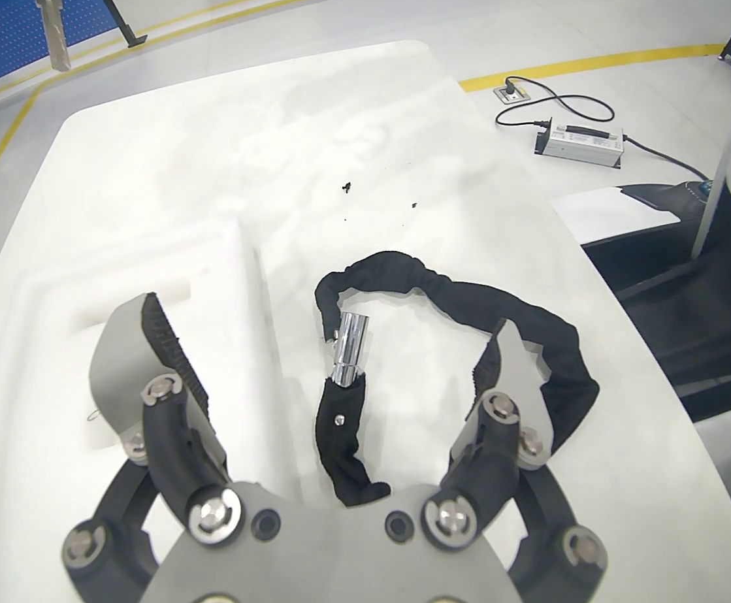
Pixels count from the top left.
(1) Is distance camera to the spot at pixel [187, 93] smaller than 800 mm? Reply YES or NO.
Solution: YES
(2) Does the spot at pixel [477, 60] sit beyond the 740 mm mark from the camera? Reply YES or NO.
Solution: YES
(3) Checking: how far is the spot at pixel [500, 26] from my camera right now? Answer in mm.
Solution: 1698 mm
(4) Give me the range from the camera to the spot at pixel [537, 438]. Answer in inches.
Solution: 3.5 in
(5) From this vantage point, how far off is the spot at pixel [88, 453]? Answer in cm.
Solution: 17.8 cm
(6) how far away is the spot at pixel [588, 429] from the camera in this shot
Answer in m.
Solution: 0.211 m
